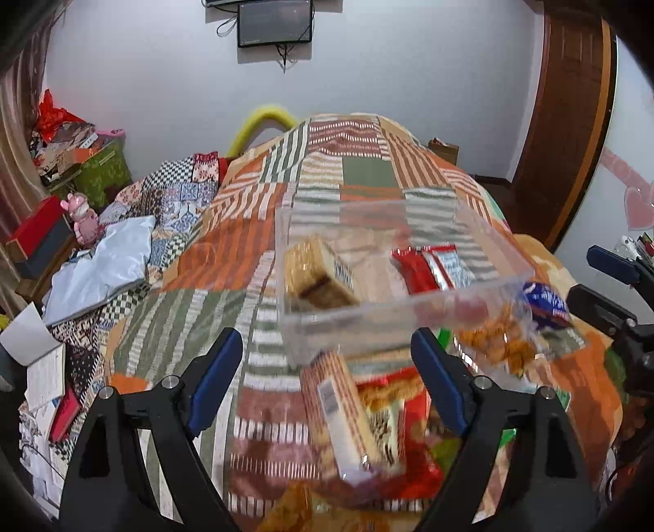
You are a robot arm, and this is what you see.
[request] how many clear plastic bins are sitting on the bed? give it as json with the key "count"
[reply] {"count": 1}
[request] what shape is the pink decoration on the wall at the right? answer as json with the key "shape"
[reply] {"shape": "heart"}
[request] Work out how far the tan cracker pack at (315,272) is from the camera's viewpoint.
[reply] 20.0 centimetres
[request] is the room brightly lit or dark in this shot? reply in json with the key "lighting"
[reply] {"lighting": "bright"}
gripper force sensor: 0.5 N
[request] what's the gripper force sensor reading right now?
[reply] 0.5 N
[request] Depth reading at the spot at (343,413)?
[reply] 13.9 centimetres
